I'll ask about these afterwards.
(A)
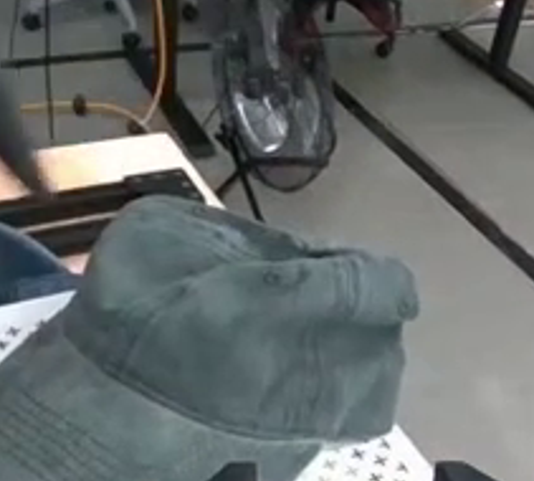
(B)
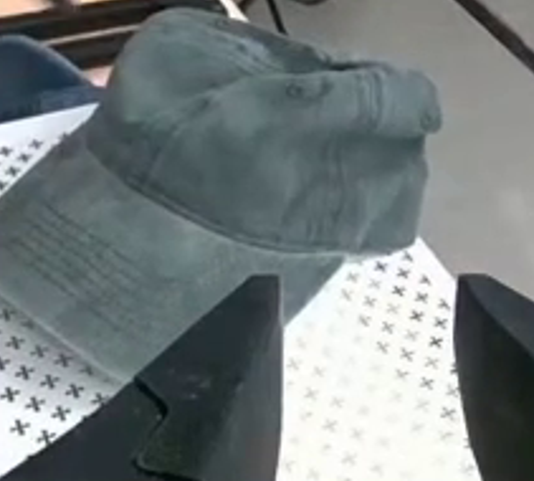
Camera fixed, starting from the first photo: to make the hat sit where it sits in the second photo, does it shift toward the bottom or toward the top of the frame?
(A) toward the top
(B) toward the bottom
(A)
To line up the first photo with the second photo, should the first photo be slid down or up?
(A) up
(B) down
(A)
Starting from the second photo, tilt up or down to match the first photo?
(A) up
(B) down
(A)
